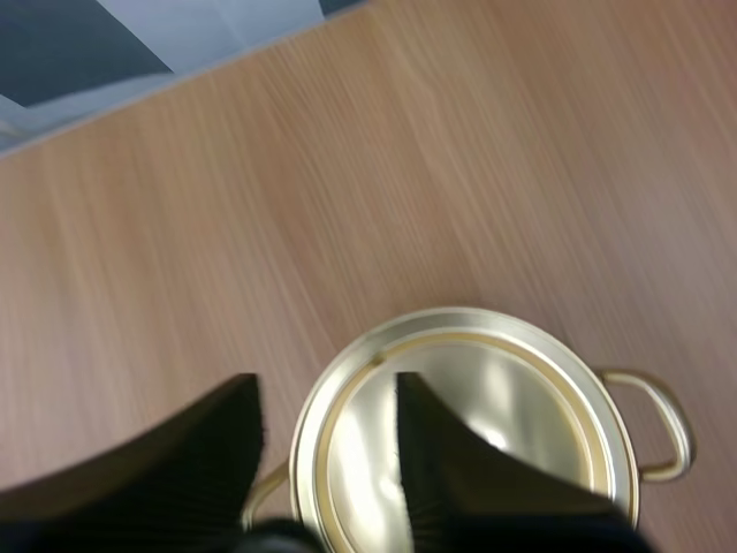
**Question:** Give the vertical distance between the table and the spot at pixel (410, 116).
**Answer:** 0.0 inches

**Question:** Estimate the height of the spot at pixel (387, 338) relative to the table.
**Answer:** 2.6 inches

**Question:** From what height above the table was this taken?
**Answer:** 12.2 inches

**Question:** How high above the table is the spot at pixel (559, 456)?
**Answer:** 2.4 inches

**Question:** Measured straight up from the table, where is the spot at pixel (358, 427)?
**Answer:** 2.4 inches

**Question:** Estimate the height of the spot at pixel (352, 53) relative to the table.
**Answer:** 0.0 inches

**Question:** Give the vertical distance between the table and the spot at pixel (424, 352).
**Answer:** 2.4 inches

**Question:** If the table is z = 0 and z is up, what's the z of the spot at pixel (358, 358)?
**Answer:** 2.7 inches

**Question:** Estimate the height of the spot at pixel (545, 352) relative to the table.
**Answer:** 2.6 inches

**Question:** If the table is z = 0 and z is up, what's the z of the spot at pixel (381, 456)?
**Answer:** 2.1 inches

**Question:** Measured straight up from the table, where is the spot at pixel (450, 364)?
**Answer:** 2.3 inches

